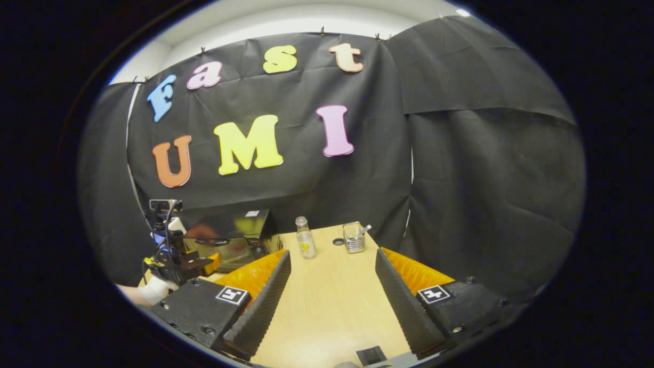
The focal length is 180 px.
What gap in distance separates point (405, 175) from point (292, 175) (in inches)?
24.88

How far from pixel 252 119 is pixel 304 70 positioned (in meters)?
0.419

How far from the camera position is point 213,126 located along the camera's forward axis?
0.705m

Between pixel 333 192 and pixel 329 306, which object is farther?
pixel 333 192

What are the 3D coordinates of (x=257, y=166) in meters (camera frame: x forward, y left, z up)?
(0.786, 0.343, 0.100)

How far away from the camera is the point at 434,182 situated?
0.747 m

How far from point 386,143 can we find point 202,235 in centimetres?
97.0

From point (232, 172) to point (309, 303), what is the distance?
737mm

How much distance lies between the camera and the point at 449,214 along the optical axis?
25.95 inches

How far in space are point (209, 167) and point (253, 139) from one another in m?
0.286

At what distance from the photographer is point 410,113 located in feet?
2.651

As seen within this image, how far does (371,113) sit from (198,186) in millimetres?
1008

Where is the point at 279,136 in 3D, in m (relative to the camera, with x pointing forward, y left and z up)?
(0.780, 0.231, 0.264)

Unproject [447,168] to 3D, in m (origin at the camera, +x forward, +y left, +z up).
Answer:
(0.649, -0.564, 0.086)

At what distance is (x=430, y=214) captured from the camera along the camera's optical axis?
2.583 feet

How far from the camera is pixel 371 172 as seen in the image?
2.891 feet

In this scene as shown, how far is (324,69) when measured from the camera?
2.445ft

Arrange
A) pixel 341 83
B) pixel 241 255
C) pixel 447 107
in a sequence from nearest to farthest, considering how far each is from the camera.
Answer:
pixel 241 255 → pixel 447 107 → pixel 341 83

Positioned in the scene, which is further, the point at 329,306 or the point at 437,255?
the point at 437,255

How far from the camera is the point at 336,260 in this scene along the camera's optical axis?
549mm

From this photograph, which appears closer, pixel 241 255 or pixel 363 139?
pixel 241 255

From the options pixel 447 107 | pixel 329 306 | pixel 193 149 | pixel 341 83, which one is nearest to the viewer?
pixel 329 306

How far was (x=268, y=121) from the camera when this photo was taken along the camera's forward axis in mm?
759
